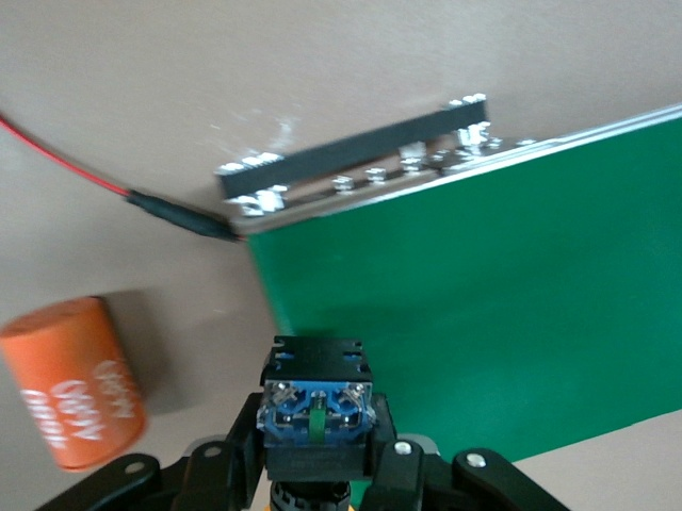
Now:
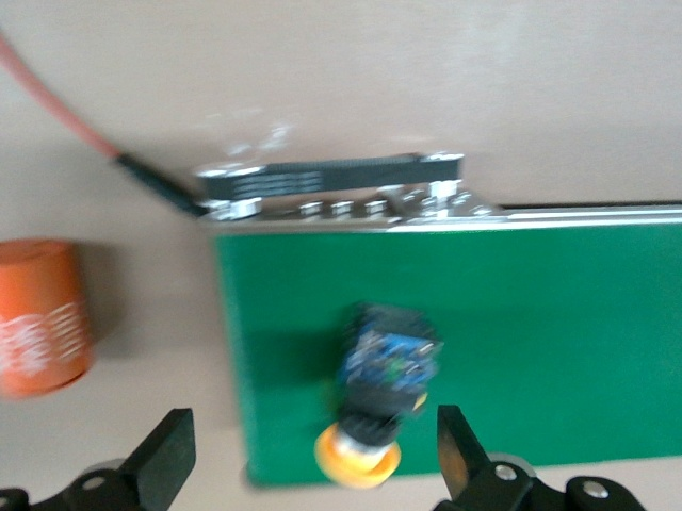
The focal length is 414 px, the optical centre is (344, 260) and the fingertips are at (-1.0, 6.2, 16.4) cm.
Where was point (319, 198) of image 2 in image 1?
[347, 176]
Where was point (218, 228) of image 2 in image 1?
[250, 225]
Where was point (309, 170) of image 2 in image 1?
[331, 145]
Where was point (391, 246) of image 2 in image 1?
[437, 201]
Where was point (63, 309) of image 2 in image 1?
[104, 368]
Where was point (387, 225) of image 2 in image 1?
[428, 178]
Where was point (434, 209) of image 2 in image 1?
[470, 154]
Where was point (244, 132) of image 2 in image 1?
[249, 136]
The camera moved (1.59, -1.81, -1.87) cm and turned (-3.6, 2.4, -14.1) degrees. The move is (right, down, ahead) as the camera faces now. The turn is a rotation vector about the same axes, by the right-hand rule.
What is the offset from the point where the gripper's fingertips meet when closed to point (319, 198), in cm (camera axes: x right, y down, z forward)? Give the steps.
In image 1: (347, 176)
Lens distortion: small
Without the rotation = (347, 176) rotated by (3.6, -2.4, 14.1) degrees = (354, 150)
Parallax in y = 150 - 198 = -48 px
Pixels from centre = 150 - 260 = -110 px
Depth = (focal length * move down - pixels from centre * move ahead) / parallax = (414 * (-1.81) - (-110) * (-1.87)) / (-48) = (-749.34 - 205.7) / (-48) = -955.04 / (-48) = 19.9 cm
Right of the camera = (x - centre x) * depth / focal length = (319 - 344) * 19.9 / 414 = -1.2 cm
Down from the camera = (y - centre y) * depth / focal length = (198 - 260) * 19.9 / 414 = -3.0 cm
Offset = (right, down, depth) - fingertips = (-1.2, -3.0, 19.9) - (-1.0, 6.2, 16.4) = (-0.2, -9.2, 3.5) cm
Between the fingers? no
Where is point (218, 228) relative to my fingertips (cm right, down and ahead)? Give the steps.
In image 1: (250, 225)
Lens distortion: small
Without the rotation = (250, 225) rotated by (3.6, -2.4, 14.1) degrees = (246, 174)
Parallax in y = 174 - 228 = -54 px
Pixels from centre = 174 - 260 = -86 px
Depth = (focal length * move down - pixels from centre * move ahead) / parallax = (414 * (-1.81) - (-86) * (-1.87)) / (-54) = (-749.34 - 160.82) / (-54) = -910.16 / (-54) = 16.9 cm
Right of the camera = (x - centre x) * depth / focal length = (218 - 344) * 16.9 / 414 = -5.1 cm
Down from the camera = (y - centre y) * depth / focal length = (228 - 260) * 16.9 / 414 = -1.3 cm
Offset = (right, down, depth) - fingertips = (-5.1, -1.3, 16.9) - (-1.0, 6.2, 16.4) = (-4.1, -7.5, 0.5) cm
Between the fingers? no
